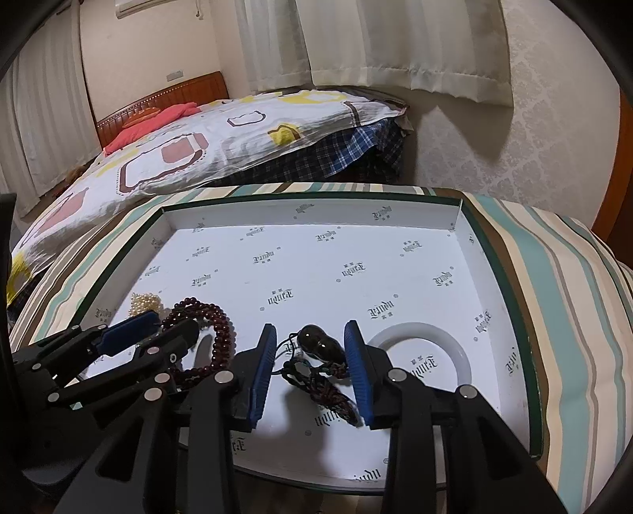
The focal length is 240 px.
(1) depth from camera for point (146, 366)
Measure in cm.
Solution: 8 cm
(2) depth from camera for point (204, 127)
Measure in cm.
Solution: 61 cm
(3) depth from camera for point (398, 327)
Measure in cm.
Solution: 14 cm
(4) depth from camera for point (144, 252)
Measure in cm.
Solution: 23 cm
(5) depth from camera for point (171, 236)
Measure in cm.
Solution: 26 cm
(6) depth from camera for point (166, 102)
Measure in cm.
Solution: 164 cm
